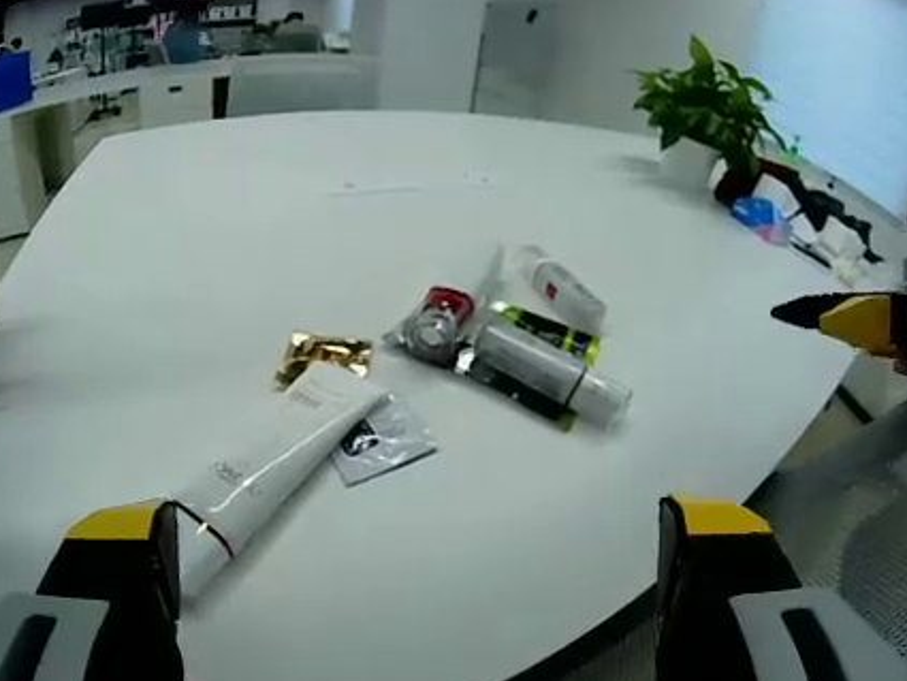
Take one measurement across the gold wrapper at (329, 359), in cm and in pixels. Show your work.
Real size ≈ 6.7 cm
Opposite edges: (282, 359), (370, 359)
Size in the image = 370 − 282 = 88 px
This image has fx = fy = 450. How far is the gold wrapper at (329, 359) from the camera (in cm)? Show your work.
Depth = focal length × real size ÷ size in the image = 450 × 6.7 ÷ 88 = 34.3 cm
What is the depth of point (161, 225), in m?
0.495
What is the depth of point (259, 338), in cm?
34.9
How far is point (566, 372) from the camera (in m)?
0.303
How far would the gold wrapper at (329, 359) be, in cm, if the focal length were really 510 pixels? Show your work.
Depth = focal length × real size ÷ size in the image = 510 × 6.7 ÷ 88 = 38.8 cm
